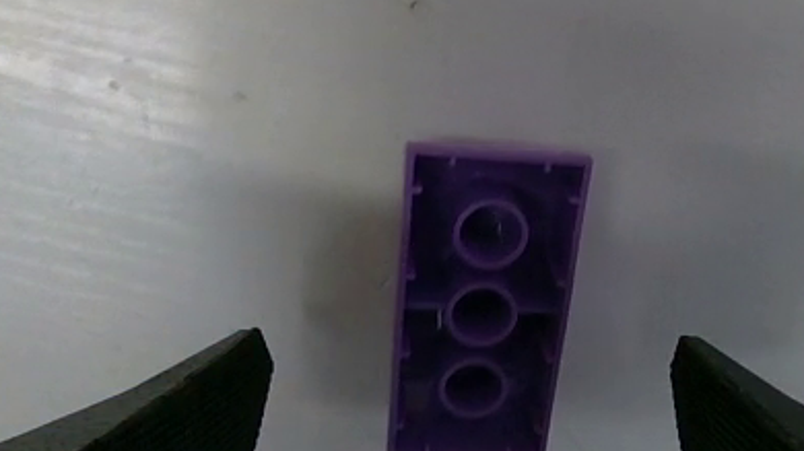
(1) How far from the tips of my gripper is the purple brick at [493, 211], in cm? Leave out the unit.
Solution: 2.6
